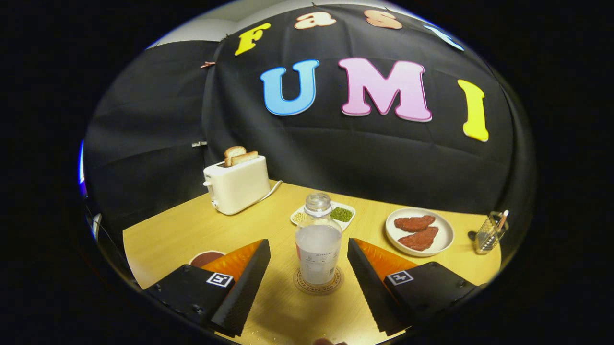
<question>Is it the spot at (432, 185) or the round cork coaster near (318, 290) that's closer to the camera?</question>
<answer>round cork coaster near (318, 290)</answer>
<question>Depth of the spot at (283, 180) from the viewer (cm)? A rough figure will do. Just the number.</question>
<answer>78</answer>
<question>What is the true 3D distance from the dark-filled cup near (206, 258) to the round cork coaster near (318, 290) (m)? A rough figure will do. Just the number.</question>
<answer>0.19</answer>
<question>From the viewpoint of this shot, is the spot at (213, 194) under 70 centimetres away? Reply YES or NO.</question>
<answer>YES.</answer>
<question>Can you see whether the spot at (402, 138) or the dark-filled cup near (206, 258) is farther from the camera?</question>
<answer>spot at (402, 138)</answer>
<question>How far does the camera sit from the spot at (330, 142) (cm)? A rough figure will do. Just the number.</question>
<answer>61</answer>
